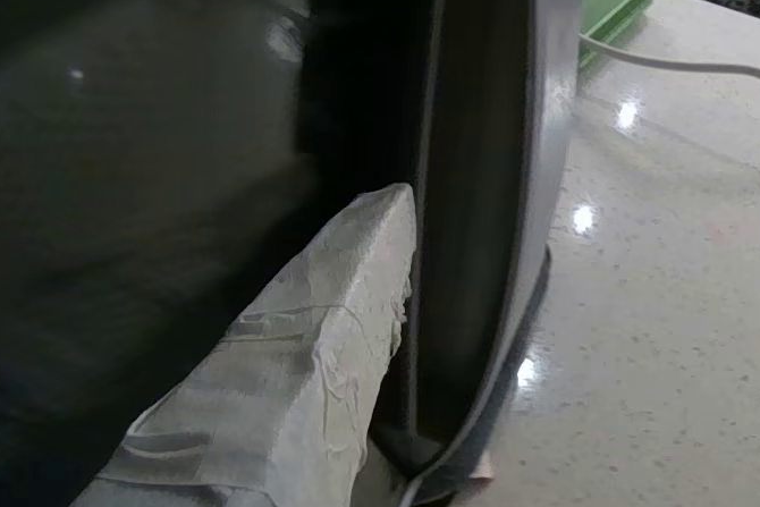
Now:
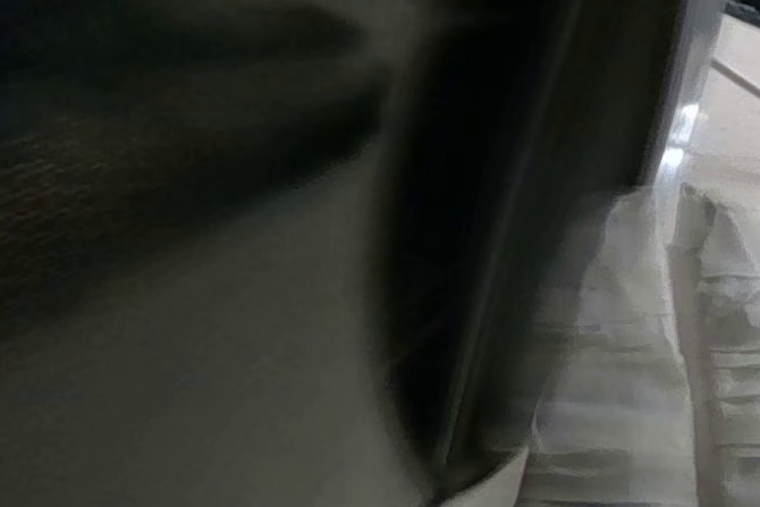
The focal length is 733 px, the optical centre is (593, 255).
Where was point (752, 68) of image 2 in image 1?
out of view
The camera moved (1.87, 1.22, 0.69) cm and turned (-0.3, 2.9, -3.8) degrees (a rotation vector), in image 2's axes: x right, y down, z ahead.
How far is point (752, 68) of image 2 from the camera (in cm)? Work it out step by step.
Match in image 1: out of view, so can't triangulate
Estimated depth ≈ 63.8 cm
